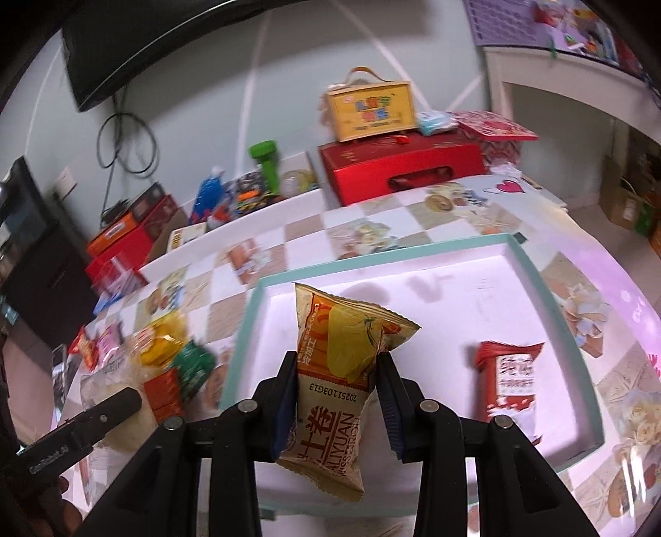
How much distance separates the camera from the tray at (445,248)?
25 cm.
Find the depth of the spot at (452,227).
30 cm.
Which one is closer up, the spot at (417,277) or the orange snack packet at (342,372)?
The orange snack packet at (342,372).
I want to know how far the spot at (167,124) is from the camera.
46 cm.
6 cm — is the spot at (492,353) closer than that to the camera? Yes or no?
No.
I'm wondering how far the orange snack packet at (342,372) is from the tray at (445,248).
20 cm.
